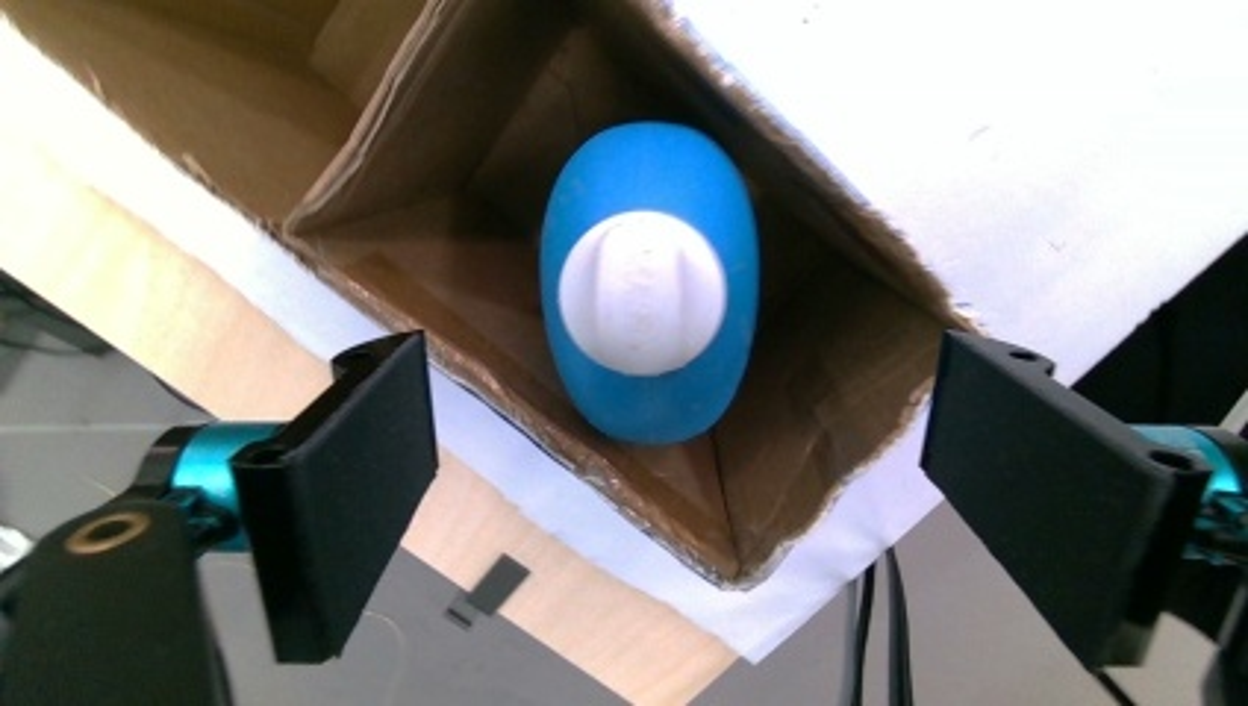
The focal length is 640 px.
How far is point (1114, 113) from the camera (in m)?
0.28
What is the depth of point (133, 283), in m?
0.35
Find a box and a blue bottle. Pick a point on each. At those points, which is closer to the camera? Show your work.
Box: pixel (384, 122), depth ≈ 14.8 cm
Blue bottle: pixel (649, 227), depth ≈ 12.2 cm
Depths: 12.2 < 14.8
Answer: blue bottle
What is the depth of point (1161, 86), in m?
0.28
